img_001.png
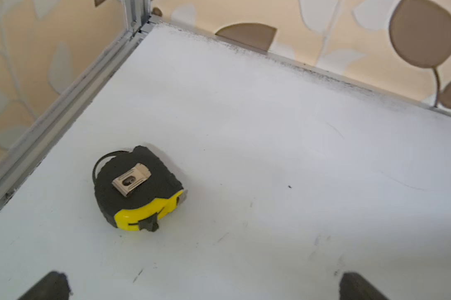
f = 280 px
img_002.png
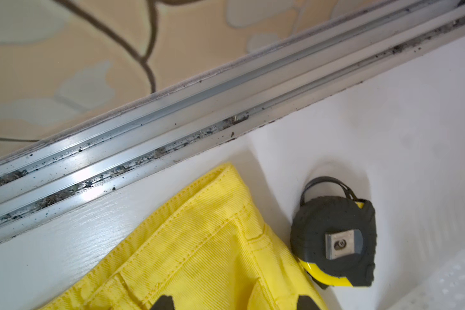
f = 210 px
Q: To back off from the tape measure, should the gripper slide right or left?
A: Left
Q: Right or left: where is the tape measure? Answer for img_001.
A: Left
